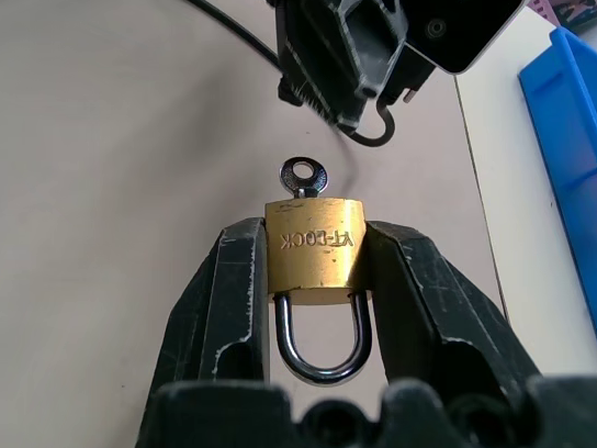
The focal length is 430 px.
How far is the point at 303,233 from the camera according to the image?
0.10 metres

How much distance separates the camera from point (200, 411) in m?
0.06

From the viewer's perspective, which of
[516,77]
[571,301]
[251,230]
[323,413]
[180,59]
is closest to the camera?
[323,413]

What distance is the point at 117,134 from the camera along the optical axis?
0.682ft

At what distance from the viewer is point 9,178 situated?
17.3cm

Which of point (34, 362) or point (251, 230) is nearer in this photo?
point (251, 230)

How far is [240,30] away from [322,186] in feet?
0.69

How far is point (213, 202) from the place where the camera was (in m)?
0.22

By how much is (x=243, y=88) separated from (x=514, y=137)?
0.30 m

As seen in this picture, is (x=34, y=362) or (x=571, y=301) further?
(x=571, y=301)

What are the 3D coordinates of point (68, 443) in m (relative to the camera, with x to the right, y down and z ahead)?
(-0.079, 0.076, 0.150)

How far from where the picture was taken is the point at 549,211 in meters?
0.41

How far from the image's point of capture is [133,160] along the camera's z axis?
207mm

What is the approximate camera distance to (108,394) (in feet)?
0.53

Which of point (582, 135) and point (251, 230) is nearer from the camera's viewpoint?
point (251, 230)

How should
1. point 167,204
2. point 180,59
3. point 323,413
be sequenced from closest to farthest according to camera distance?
point 323,413
point 167,204
point 180,59

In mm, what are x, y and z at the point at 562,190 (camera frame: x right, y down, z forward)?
(250, -32, 417)

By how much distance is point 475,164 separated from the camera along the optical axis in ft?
1.22

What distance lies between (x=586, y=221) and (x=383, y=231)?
14.85 inches

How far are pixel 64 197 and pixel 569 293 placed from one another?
1.242 feet

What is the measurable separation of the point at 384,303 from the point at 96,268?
0.13 m

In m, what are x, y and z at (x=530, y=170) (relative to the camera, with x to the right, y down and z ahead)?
(0.223, -0.052, 0.422)

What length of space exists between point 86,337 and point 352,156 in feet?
0.64
